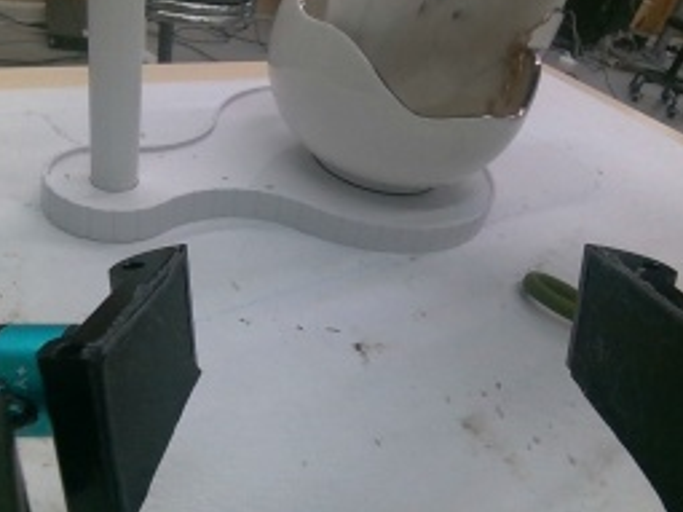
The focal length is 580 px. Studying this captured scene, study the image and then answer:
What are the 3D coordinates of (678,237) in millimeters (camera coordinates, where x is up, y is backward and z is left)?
(12, -394, -228)

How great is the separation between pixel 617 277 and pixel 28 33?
89.33 inches

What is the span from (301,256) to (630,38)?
4.184 meters

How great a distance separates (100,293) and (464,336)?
0.491ft

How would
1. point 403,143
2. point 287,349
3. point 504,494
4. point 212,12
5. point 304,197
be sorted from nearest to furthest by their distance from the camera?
point 504,494 → point 287,349 → point 403,143 → point 304,197 → point 212,12

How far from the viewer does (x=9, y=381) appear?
0.253ft

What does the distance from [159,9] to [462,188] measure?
82.5 centimetres

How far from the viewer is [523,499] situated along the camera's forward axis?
19.1cm

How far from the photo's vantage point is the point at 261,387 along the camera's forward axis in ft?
0.658

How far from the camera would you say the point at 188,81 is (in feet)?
1.226

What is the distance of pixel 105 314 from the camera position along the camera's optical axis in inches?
3.18

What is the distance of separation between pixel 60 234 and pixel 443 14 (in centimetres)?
18.9

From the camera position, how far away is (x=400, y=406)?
21.0cm

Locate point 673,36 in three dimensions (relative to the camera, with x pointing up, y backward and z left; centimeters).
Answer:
(135.8, -365.6, -205.5)

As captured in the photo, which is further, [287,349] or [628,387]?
[287,349]

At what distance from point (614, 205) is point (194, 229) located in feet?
0.981

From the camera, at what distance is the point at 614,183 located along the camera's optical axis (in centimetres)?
44.3

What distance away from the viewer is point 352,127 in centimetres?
26.3

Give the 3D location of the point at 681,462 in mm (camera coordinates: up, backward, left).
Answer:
(-28, -79, -47)

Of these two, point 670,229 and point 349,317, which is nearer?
point 349,317

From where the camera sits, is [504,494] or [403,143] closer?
[504,494]

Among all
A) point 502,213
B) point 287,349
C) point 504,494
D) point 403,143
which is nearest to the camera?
point 504,494

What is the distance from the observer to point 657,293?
0.287 feet
